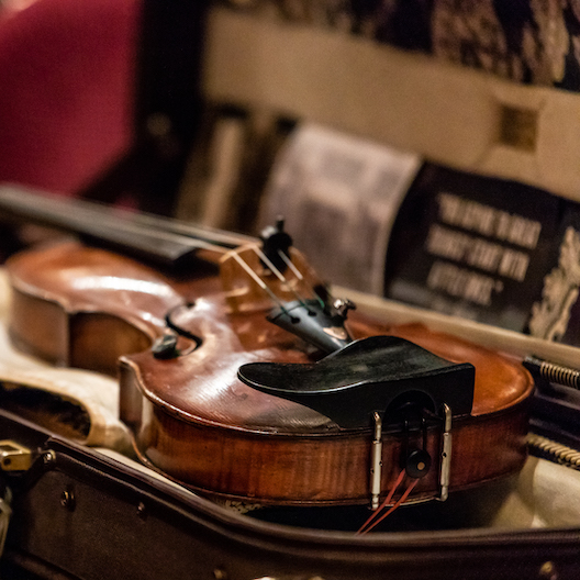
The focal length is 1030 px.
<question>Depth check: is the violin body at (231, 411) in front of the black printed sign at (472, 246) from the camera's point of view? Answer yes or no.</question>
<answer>Yes.</answer>
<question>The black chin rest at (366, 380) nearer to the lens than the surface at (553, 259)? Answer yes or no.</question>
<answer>Yes.</answer>
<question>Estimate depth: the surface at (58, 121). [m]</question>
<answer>0.928 m or so.</answer>
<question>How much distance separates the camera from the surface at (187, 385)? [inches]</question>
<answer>Roughly 19.6 in.</answer>
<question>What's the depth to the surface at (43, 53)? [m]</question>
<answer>Approximately 0.890 m.</answer>
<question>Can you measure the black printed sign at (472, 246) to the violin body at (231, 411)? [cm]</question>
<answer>Roughly 27.8 cm.</answer>
